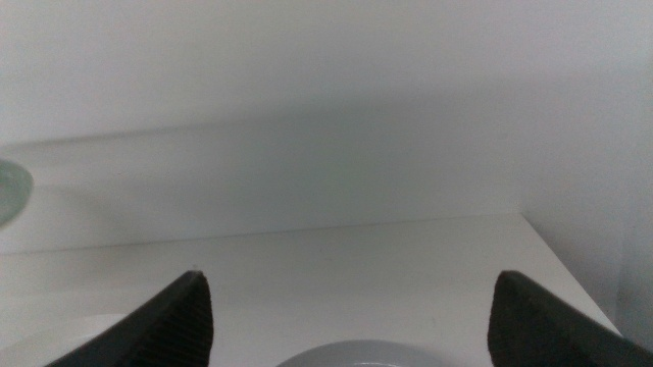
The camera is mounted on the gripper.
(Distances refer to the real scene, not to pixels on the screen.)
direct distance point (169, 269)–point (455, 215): 15.5 inches
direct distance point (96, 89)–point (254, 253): 11.9 inches
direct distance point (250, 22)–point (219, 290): 12.9 inches
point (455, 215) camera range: 25.4 inches
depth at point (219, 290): 21.1 inches
